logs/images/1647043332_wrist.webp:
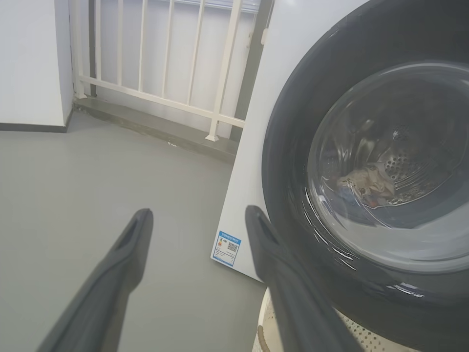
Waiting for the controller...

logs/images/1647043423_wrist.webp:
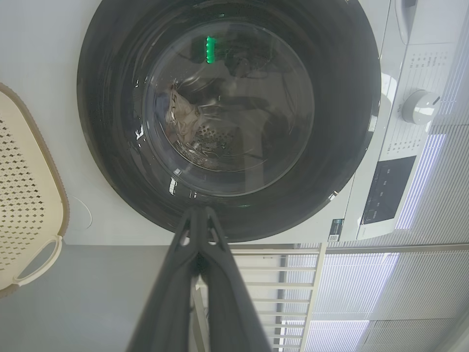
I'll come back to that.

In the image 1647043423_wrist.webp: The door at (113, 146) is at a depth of 0.4 m.
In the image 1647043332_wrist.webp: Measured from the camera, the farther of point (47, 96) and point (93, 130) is point (93, 130).
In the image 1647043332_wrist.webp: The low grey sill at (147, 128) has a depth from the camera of 1.5 m.
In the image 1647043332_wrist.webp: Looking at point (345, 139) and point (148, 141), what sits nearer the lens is point (345, 139).
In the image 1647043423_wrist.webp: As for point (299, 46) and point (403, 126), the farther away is point (403, 126).
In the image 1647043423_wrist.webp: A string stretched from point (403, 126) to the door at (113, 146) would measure 0.5 m.
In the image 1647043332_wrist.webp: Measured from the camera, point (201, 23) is 1.3 m away.
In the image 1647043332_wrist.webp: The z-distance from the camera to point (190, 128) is 1.6 m.
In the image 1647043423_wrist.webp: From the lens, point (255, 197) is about 0.5 m away.
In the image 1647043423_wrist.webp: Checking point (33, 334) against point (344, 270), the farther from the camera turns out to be point (344, 270).
